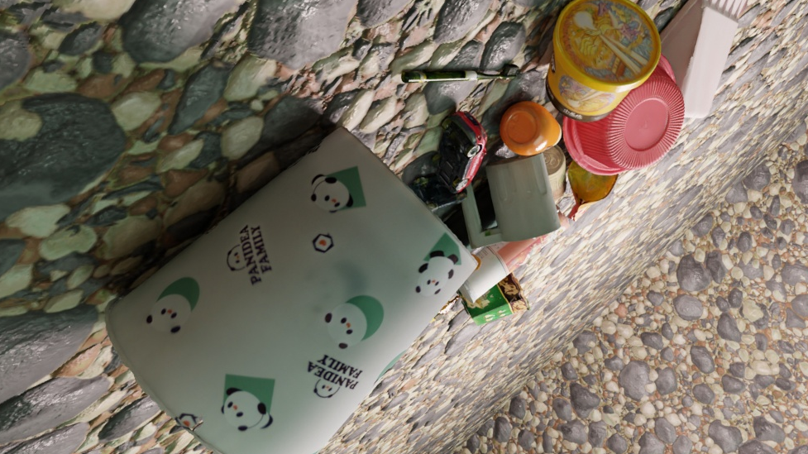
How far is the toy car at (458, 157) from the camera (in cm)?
87.8
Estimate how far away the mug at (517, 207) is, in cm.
99.8
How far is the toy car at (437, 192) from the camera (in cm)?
93.6
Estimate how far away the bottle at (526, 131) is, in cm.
98.0
